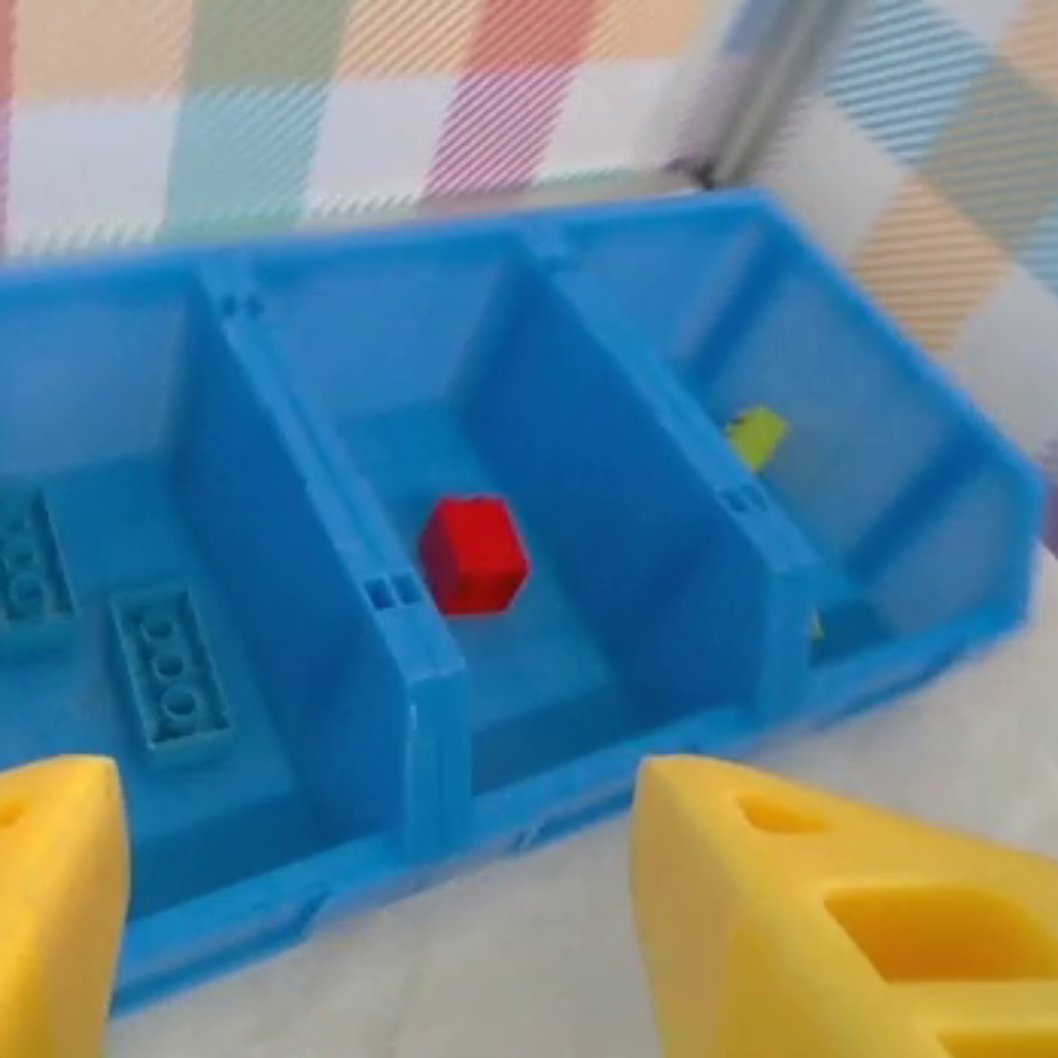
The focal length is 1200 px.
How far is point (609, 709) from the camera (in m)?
0.500
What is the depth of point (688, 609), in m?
0.470
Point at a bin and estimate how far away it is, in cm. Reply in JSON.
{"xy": [393, 685], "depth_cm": 36.5}
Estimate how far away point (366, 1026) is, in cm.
39.1
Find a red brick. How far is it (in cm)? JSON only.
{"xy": [475, 551], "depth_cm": 50.2}
